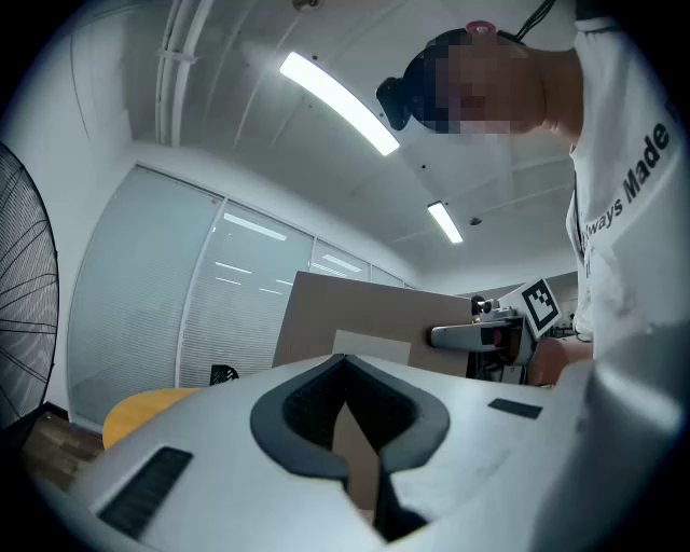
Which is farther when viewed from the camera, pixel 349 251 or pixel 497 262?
pixel 497 262

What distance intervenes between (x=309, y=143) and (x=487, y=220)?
398.3cm

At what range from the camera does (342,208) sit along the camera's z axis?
2.590 m

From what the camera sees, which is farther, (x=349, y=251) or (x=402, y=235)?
(x=402, y=235)

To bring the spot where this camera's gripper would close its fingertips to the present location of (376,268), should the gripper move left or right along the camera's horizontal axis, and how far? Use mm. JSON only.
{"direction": "right", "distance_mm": 555}

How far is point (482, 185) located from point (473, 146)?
883 mm

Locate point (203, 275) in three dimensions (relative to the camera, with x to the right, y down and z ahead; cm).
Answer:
(-123.2, 0.4, 114.4)

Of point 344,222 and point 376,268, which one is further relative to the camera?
point 376,268

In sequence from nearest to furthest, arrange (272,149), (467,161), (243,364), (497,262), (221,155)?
(243,364)
(221,155)
(272,149)
(467,161)
(497,262)

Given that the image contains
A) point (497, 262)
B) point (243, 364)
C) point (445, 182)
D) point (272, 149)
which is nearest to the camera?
point (243, 364)

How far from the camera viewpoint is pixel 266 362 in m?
1.368

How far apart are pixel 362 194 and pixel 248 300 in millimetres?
2659

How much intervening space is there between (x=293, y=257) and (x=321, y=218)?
2.581 ft

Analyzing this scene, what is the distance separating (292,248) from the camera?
1.824 meters

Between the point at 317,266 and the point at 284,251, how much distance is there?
1.510 feet

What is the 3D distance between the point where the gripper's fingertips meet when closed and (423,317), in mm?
100

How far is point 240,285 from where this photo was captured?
1365 millimetres

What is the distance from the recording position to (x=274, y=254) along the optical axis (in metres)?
1.656

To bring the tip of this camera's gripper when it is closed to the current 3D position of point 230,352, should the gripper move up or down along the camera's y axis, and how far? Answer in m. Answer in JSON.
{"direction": "down", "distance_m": 0.624}

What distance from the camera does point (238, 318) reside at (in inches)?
50.97

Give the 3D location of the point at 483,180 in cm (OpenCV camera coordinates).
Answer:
(253.3, -174.1, 220.4)

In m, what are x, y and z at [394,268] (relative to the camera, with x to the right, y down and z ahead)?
(1.017, -0.127, 3.338)

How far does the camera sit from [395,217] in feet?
11.112

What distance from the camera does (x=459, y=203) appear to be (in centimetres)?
281.3

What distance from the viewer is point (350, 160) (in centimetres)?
229.9

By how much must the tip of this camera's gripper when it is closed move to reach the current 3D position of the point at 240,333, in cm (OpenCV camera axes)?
(-95.3, 47.8, 116.6)

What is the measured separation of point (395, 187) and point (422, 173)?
54.0cm
